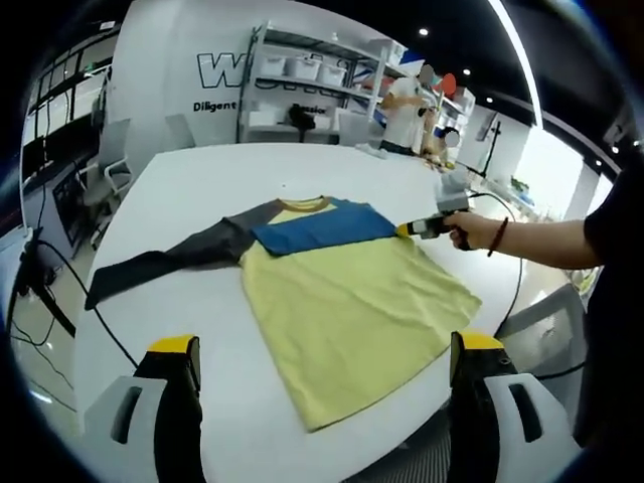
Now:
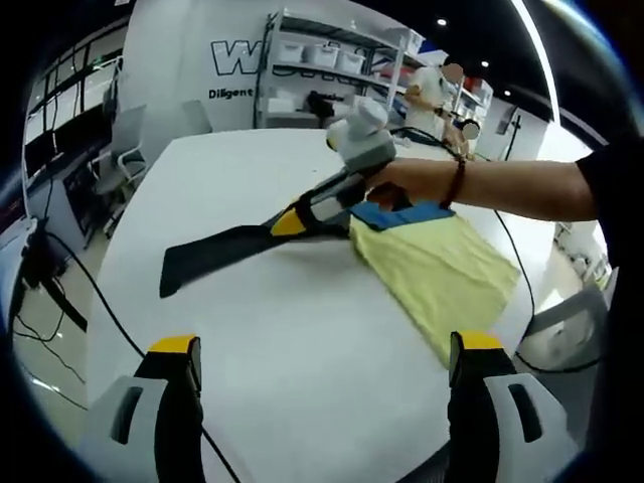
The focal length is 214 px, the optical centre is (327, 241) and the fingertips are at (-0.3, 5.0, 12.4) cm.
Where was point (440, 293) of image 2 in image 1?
[412, 295]
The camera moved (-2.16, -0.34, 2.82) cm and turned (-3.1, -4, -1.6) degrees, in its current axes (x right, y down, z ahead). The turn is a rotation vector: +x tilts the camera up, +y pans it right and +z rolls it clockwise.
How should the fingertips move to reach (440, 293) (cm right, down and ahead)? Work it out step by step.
Same point in image 1: (412, 295)
Lens distortion: too large to triangulate
Estimated depth ≈ 27.6 cm
Right of the camera ≈ 16.6 cm
Down from the camera ≈ 7.7 cm
Offset = (right, down, depth) - fingertips = (16.6, 7.7, 27.6) - (-0.3, 5.0, 12.4) = (16.9, 2.7, 15.2) cm
If I closed now, would that point be between the fingertips? no
